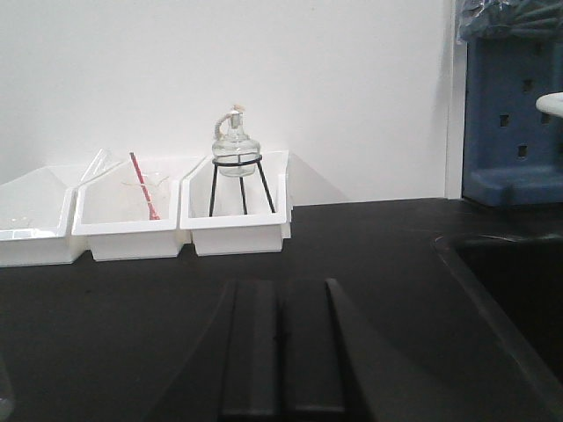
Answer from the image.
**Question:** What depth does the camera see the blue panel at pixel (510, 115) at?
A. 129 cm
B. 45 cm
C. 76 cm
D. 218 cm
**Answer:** C

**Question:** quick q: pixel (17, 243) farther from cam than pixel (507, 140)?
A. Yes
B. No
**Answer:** B

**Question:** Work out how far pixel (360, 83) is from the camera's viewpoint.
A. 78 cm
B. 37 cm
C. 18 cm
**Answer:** A

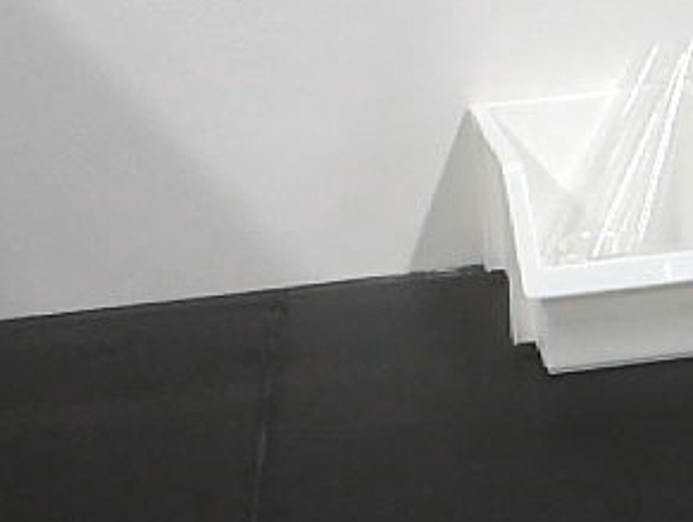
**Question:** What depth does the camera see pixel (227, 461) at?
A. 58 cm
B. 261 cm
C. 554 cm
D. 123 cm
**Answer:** A

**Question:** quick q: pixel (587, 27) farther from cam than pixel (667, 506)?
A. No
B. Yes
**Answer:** B

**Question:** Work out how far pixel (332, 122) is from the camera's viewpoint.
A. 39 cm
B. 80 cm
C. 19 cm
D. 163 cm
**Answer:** B

